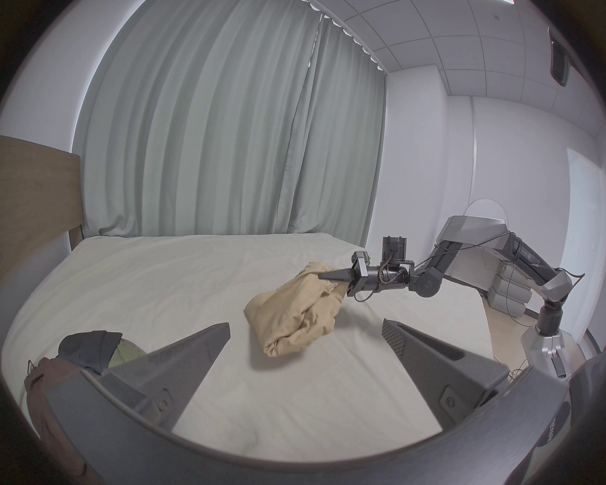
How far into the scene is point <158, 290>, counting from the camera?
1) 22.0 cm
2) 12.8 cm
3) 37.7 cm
3)
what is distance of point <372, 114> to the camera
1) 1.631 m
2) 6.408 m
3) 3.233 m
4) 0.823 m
1)
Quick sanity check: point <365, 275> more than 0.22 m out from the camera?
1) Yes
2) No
1)
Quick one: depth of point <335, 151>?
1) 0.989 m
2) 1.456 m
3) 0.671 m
2)
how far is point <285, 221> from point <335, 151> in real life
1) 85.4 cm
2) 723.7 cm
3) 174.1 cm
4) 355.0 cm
1)
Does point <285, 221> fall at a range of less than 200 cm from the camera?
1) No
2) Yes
2)
